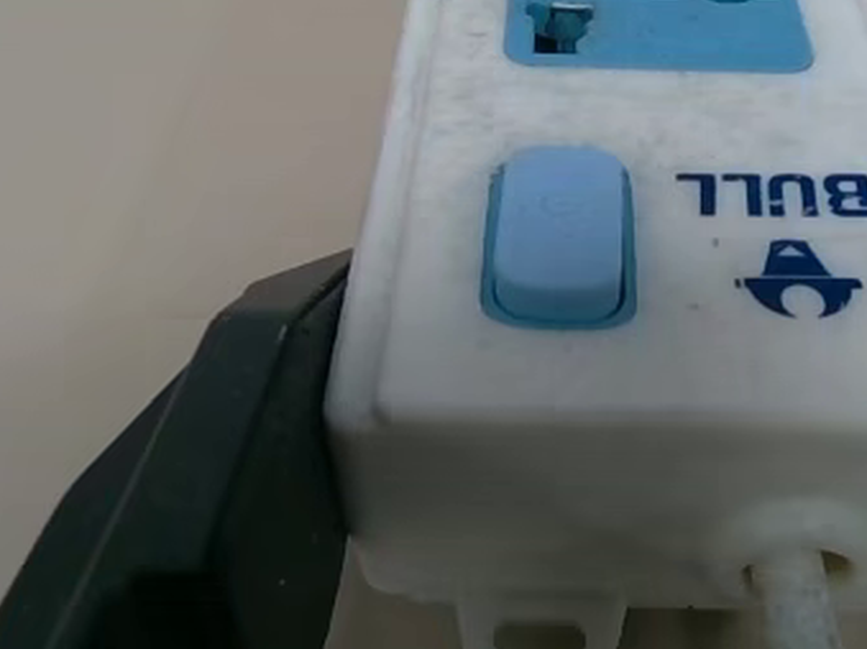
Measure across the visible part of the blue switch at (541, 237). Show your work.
Physical size ≈ 1.2 cm
Endpoints: (487, 237), (632, 237)
Size in pixels = 632 − 487 = 145 px
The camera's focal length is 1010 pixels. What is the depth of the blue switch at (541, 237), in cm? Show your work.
Depth = focal length × physical size / size in pixels = 1010 × 1.2 / 145 = 8.4 cm
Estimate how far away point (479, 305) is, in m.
0.079
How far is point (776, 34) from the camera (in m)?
0.106
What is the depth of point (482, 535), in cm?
8.2
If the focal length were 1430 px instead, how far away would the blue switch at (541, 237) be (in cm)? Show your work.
Depth = focal length × physical size / size in pixels = 1430 × 1.2 / 145 = 11.8 cm
